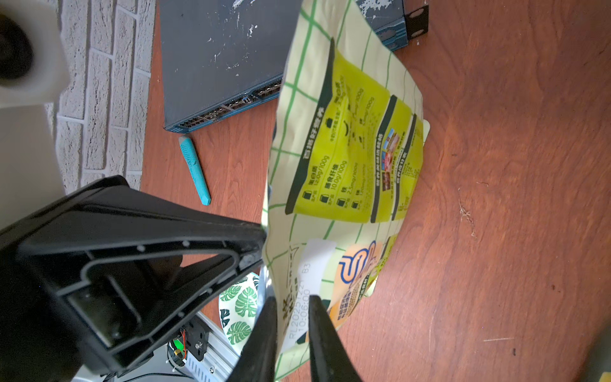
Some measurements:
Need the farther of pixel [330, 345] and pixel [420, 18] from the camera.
Pixel [420, 18]

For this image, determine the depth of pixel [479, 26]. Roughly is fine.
Approx. 22 centimetres

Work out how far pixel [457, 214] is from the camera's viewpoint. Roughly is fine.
Approx. 22 centimetres

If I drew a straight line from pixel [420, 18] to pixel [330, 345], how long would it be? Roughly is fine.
Approx. 29 centimetres

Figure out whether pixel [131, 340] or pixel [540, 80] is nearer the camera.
Pixel [131, 340]

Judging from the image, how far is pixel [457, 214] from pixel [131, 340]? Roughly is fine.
Approx. 28 centimetres

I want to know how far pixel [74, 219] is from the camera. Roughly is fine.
Approx. 8 centimetres

